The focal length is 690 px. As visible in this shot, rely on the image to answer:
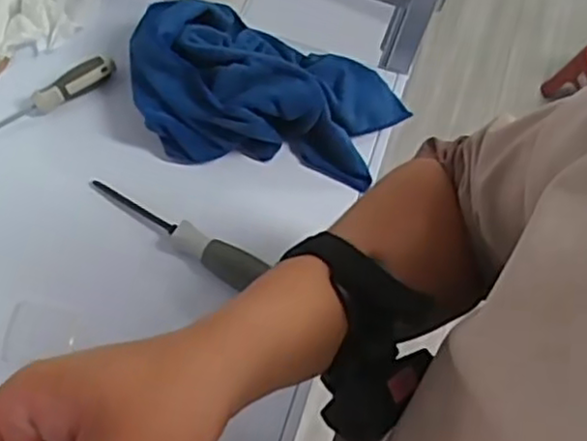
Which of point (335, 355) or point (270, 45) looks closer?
point (335, 355)

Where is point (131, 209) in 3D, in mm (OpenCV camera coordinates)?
(-151, -12, 629)

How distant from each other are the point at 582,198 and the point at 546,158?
7.7 cm

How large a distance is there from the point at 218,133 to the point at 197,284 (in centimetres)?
14.0

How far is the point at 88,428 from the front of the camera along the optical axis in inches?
10.53

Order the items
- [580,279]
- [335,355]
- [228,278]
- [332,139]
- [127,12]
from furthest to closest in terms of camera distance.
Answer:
[127,12] → [332,139] → [228,278] → [335,355] → [580,279]

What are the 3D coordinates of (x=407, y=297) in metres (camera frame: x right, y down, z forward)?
(0.058, 0.039, 0.369)

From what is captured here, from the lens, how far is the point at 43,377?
279mm

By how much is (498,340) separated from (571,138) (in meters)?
0.13

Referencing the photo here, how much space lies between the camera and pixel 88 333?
603mm

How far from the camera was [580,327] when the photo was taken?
25.1cm

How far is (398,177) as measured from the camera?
43.7 centimetres

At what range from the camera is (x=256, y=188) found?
0.67 m

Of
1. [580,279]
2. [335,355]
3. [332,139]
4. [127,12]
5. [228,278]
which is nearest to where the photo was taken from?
[580,279]

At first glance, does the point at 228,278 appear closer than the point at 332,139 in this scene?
Yes

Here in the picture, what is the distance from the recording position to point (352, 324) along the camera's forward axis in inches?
14.44

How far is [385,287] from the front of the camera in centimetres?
37.0

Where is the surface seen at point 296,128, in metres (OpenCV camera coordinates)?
(0.001, -0.090, 0.661)

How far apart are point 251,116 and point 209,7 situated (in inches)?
5.48

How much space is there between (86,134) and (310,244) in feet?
1.16

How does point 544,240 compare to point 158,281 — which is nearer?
point 544,240

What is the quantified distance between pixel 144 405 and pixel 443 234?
0.20 metres

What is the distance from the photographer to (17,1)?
688 millimetres
